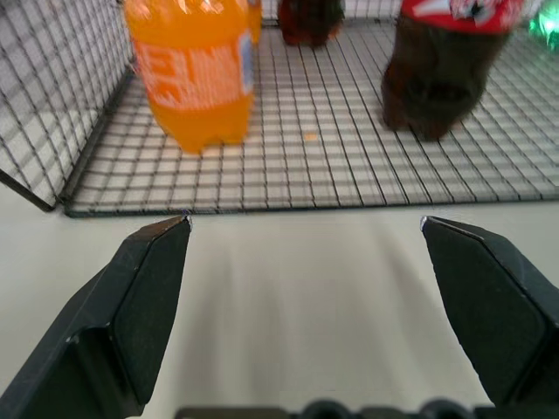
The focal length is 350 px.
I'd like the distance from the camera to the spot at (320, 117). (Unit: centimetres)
24.8 cm

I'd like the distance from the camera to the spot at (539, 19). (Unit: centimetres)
34.2 cm

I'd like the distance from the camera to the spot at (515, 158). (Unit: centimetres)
21.5 cm

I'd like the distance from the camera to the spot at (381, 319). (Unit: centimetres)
14.2 cm

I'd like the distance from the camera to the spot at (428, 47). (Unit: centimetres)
18.5 cm

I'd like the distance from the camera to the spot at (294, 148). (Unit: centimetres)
22.3 cm

